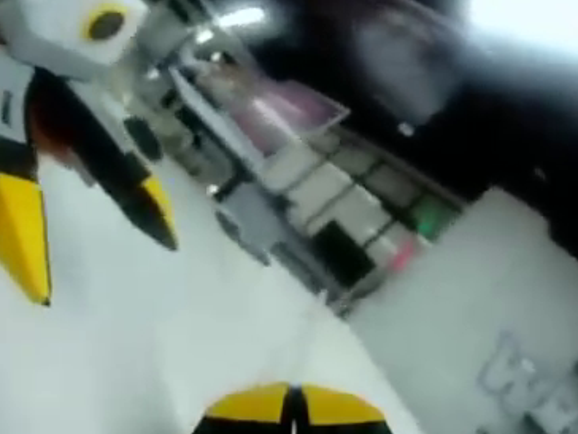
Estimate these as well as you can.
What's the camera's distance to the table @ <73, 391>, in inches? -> The table @ <73, 391> has a depth from the camera of 4.8 in.
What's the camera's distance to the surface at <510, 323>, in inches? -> The surface at <510, 323> has a depth from the camera of 90.3 in.
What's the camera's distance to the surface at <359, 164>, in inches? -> The surface at <359, 164> has a depth from the camera of 191.9 in.
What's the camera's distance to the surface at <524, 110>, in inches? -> The surface at <524, 110> has a depth from the camera of 85.7 in.
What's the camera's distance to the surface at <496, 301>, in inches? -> The surface at <496, 301> has a depth from the camera of 96.5 in.
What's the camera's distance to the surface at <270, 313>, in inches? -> The surface at <270, 313> has a depth from the camera of 20.4 in.
